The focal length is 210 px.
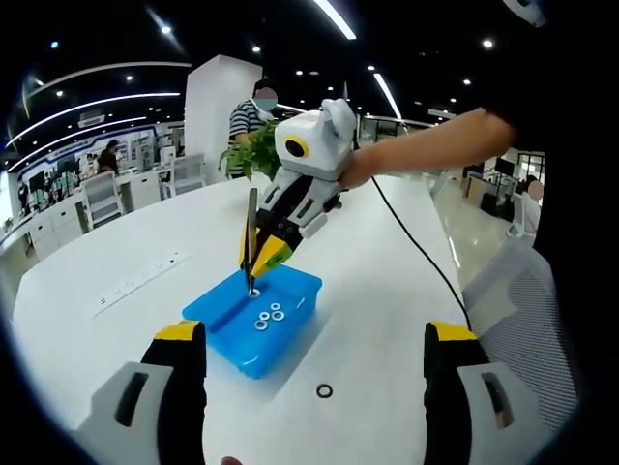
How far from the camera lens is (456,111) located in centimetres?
367.5

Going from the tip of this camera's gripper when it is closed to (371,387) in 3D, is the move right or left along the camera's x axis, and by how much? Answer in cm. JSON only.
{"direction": "right", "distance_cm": 6.4}

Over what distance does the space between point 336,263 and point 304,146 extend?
0.284 metres

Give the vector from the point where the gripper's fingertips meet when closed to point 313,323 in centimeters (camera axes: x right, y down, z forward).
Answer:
(-0.4, 7.2, 16.3)

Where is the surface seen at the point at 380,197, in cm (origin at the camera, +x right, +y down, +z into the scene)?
(32.5, -17.8, 95.3)

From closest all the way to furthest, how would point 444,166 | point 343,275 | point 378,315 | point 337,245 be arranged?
point 444,166 < point 378,315 < point 343,275 < point 337,245

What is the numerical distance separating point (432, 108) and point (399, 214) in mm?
5459

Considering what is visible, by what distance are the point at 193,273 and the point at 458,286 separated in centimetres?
55.0

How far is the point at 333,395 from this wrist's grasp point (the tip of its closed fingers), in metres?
0.137

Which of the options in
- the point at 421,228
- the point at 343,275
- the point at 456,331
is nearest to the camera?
the point at 456,331

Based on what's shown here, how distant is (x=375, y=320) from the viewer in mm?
284

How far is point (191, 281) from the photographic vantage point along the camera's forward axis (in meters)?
0.333

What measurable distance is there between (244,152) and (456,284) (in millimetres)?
714

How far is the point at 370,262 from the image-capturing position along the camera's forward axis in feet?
1.425

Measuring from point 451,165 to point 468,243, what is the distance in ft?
9.402

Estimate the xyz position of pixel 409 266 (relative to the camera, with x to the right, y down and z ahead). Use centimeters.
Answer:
(21.3, 7.4, 41.8)

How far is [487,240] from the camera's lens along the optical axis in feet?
7.785

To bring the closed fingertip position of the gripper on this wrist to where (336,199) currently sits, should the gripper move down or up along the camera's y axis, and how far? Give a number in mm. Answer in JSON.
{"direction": "up", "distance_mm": 96}

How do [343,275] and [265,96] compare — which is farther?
[265,96]

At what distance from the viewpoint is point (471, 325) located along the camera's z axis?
0.280m

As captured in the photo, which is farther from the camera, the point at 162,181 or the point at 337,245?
the point at 162,181

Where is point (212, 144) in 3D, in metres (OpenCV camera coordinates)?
(-1.637, -1.426, 2.784)

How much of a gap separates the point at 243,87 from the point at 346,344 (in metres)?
3.911

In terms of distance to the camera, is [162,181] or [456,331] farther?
[162,181]

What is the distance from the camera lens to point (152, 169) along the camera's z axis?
211.6 centimetres

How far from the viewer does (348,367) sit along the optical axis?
8.30 inches

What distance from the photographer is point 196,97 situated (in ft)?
8.170
